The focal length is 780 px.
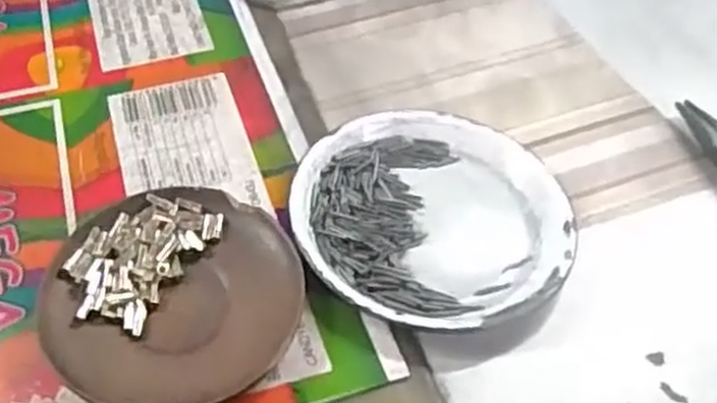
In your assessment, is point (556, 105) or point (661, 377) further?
point (556, 105)

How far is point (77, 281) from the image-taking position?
34.8 centimetres

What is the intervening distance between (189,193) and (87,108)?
0.106 metres

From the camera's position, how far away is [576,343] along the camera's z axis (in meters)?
0.366

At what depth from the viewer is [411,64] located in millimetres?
482

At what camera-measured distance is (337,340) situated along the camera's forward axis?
35.3cm

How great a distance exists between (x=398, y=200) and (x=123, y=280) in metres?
0.142

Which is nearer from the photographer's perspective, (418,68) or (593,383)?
(593,383)

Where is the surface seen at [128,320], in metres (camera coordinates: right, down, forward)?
(-0.103, 0.052, 0.342)

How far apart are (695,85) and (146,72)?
0.331m

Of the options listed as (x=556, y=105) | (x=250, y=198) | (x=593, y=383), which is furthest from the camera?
(x=556, y=105)

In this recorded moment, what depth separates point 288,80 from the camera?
1.524 feet

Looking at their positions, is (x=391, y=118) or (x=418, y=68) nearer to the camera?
(x=391, y=118)

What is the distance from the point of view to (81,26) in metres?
0.487

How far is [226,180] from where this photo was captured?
0.409 meters

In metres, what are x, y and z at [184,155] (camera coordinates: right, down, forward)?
(-0.096, -0.026, 0.418)

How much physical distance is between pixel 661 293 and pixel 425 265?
0.362 feet

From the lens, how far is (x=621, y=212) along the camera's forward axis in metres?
0.419

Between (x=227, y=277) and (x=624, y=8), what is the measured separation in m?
0.340

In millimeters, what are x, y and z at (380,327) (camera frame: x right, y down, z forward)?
(8, 55, 360)

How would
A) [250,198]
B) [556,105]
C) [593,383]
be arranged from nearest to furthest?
[593,383], [250,198], [556,105]

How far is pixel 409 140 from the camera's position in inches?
17.07

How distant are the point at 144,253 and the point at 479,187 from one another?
17.4cm
